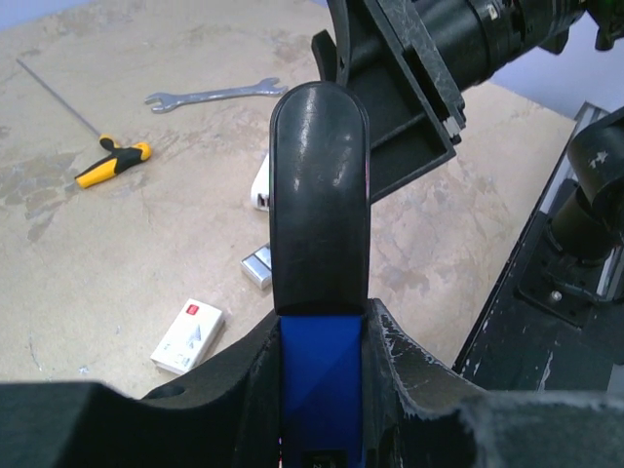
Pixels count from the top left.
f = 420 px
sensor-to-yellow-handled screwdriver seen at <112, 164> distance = 44 cm
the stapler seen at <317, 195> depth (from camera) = 10 cm
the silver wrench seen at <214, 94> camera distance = 54 cm
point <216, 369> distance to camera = 8 cm
